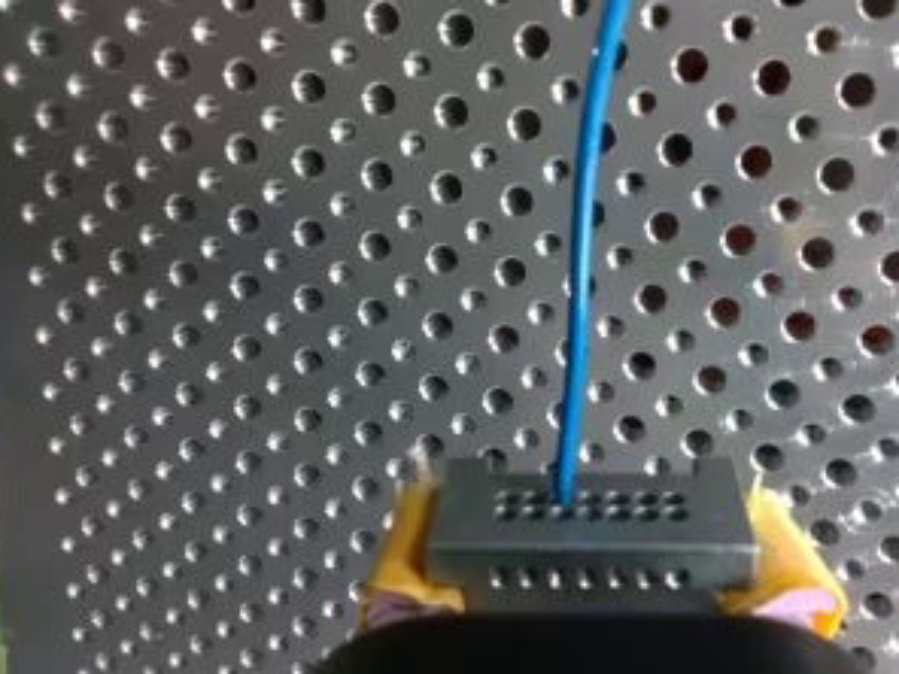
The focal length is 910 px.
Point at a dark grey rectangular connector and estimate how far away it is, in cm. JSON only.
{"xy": [648, 548], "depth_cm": 10.8}
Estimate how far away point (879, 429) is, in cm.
25.1
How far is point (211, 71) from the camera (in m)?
0.251
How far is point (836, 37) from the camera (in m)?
0.218
